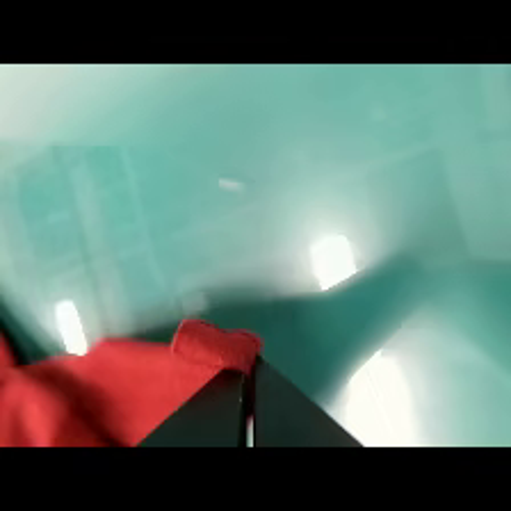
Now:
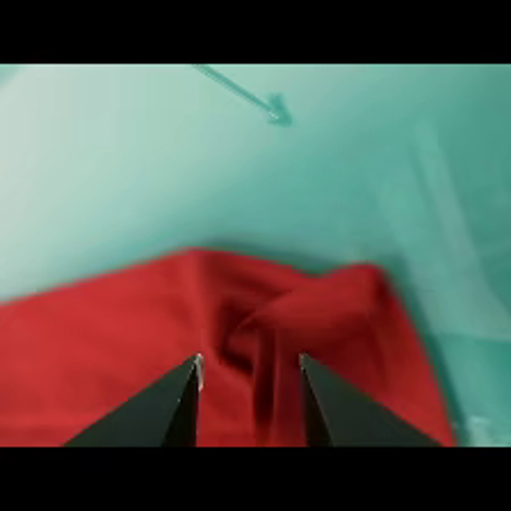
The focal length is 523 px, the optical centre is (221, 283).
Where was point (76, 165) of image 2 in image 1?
out of view
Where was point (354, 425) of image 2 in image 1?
on the gripper
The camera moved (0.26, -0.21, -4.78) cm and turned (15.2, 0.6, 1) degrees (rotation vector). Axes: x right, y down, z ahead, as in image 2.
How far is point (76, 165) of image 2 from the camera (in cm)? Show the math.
In image 1: out of view, so can't triangulate
Depth by eye ≈ 38.3 cm
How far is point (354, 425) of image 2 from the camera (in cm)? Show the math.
In image 1: it moves with the camera, so can't triangulate
Depth by eye ≈ 11.4 cm
